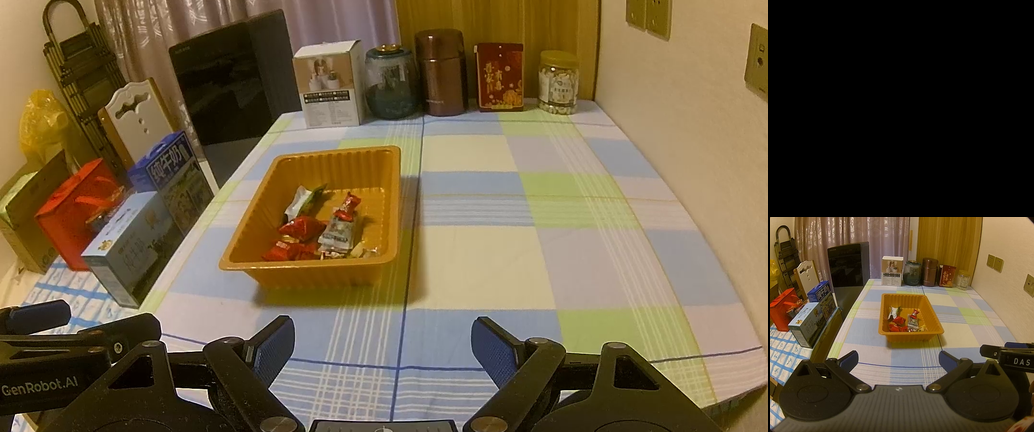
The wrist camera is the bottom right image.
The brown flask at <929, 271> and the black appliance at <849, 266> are 62.9 centimeters apart.
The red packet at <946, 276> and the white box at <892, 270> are 38.0 centimeters apart.
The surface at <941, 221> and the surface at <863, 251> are 65.3 centimeters apart.
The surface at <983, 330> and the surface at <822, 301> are 105.6 centimeters apart.
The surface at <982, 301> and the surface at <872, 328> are 75.9 centimeters apart.
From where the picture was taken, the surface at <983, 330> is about 48.6 centimeters away.
